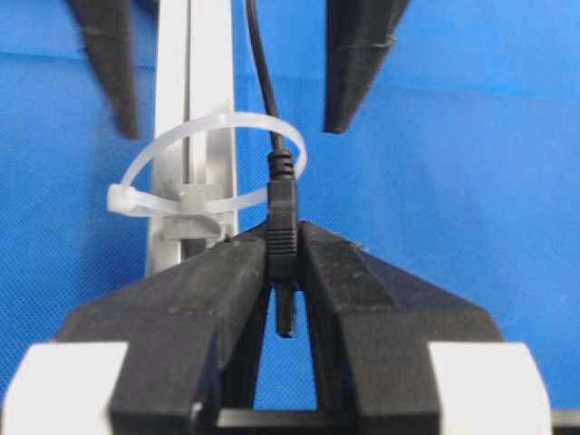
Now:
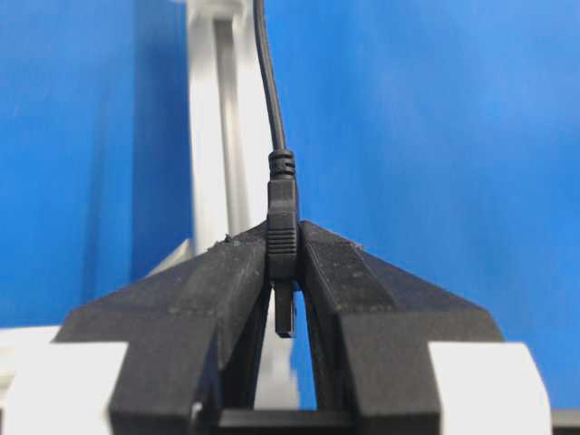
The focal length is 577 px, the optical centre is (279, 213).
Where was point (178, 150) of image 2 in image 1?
hidden
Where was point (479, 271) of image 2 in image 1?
out of view
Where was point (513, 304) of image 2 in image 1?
out of view
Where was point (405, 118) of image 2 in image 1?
hidden
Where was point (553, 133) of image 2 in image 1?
out of view
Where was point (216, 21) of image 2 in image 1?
[188, 247]
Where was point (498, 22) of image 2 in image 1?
[537, 196]
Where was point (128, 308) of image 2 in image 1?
on the gripper
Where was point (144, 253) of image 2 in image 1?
out of view
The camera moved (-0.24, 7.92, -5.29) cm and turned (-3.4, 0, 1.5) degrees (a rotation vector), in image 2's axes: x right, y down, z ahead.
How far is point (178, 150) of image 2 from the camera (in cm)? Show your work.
Same point in image 1: hidden, so can't triangulate
Depth ~ 24.2 cm
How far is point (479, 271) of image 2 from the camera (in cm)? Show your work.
Same point in image 1: out of view, so can't triangulate
Depth ~ 24.1 cm
